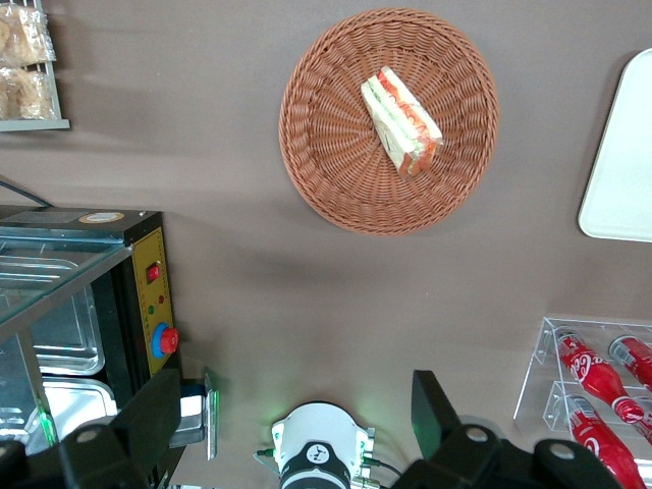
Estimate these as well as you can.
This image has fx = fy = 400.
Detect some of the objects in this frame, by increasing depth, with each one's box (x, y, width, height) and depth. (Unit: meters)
1. wrapped sandwich: [361, 66, 82, 113], 0.464 m
2. packaged bread: [0, 3, 55, 64], 0.531 m
3. packaged bread: [0, 68, 55, 51], 0.546 m
4. red soda bottle: [565, 395, 81, 94], 0.568 m
5. red soda bottle: [555, 328, 89, 96], 0.569 m
6. brown wicker basket: [279, 8, 219, 227], 0.584 m
7. white tray: [579, 49, 73, 193], 0.595 m
8. clear acrylic bottle rack: [513, 318, 139, 169], 0.732 m

